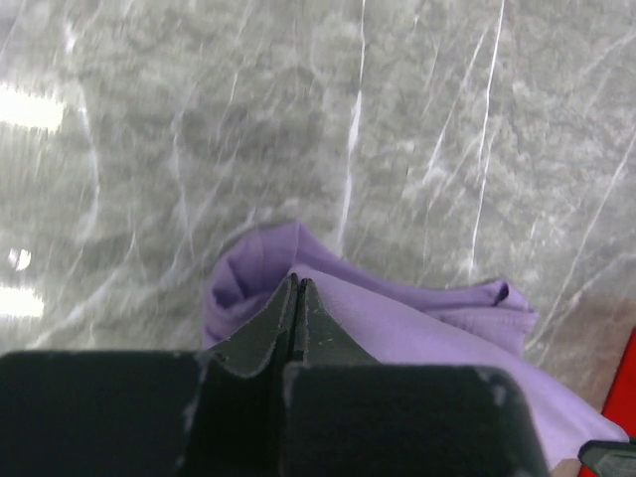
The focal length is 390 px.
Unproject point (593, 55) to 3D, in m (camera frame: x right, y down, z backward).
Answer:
(0.204, -0.137, -0.284)

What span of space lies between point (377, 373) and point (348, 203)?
18.8 cm

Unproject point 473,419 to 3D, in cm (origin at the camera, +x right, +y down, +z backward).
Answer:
(1.2, 1.4, -3.0)

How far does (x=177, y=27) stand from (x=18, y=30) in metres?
0.055

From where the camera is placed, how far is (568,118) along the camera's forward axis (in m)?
0.288

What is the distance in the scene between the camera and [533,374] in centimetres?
22.3

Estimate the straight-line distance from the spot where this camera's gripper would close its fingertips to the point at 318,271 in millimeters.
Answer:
59

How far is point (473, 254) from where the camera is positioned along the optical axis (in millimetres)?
275

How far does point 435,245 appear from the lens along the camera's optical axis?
0.840 ft

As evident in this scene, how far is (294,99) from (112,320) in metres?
0.134

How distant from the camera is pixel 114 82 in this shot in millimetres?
155

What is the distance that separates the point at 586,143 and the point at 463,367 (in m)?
0.350

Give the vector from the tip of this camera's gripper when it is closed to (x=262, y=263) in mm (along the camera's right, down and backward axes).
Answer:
(-21, -6, -49)

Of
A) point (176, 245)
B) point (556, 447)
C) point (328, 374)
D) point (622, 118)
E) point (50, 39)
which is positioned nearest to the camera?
point (328, 374)

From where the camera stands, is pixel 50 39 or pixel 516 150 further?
pixel 516 150

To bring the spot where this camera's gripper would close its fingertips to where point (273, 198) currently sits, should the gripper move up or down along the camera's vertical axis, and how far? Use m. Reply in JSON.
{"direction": "up", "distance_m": 0.039}

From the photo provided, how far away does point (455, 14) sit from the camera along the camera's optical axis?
22.0cm

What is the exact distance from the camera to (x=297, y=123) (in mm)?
193

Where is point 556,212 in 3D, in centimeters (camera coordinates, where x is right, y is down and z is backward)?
(19.2, -2.3, -30.8)

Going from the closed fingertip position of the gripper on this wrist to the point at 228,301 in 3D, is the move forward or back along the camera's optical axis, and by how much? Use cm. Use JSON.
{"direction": "forward", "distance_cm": 4.5}

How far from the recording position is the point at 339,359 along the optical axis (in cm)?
7.7

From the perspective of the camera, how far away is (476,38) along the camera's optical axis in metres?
0.231

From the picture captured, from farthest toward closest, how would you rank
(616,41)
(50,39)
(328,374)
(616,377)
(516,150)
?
(616,377)
(616,41)
(516,150)
(50,39)
(328,374)

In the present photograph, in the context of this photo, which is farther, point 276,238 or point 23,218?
point 276,238

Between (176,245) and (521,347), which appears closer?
(176,245)

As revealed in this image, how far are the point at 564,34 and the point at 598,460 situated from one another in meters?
0.270

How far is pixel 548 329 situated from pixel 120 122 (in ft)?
1.192
